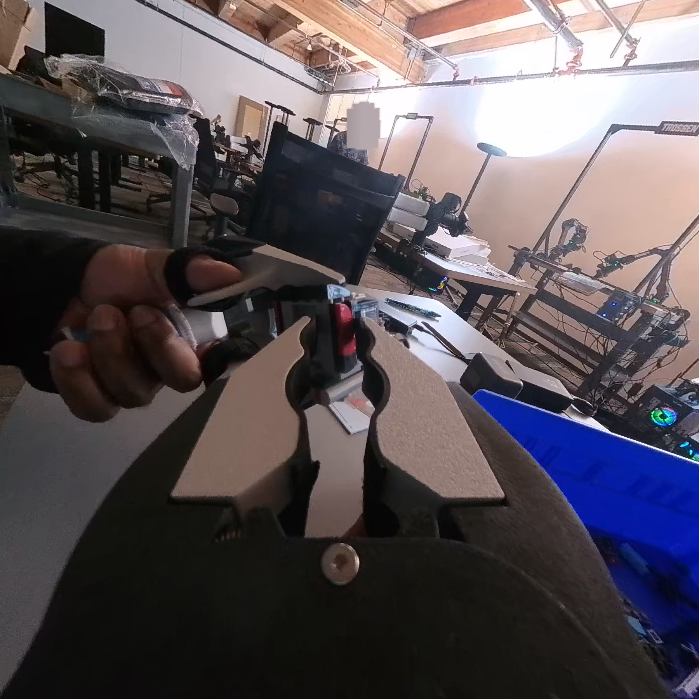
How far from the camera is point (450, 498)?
0.214 ft

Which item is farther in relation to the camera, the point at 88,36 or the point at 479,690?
the point at 88,36

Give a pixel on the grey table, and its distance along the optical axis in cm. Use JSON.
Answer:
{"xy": [29, 480], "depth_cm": 19.2}

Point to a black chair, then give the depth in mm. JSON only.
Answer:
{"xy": [323, 202], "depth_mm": 1008}

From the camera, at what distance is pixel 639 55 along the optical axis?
3107 millimetres

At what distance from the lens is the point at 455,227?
1445 millimetres

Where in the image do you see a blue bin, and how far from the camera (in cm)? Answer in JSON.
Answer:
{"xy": [593, 460], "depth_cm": 29.7}

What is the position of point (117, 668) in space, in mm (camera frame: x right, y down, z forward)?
(-30, 41, 39)

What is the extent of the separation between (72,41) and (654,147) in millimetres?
5372

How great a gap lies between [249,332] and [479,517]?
0.644ft

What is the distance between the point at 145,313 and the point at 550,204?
4702 millimetres

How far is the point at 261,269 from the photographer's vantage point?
6.67 inches

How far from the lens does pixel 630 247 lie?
3.158m

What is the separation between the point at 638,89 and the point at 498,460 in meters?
4.875

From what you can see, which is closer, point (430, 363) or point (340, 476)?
point (340, 476)

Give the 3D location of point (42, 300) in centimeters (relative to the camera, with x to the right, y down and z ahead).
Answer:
(-18.6, -2.9, 18.4)

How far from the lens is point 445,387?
9.4 centimetres

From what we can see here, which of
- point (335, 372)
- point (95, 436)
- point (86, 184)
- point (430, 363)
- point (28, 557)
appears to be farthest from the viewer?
point (86, 184)

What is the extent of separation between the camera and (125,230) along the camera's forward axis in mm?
2017

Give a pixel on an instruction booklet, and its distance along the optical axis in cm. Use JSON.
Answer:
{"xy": [352, 414], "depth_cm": 35.1}

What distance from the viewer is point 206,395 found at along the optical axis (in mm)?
87
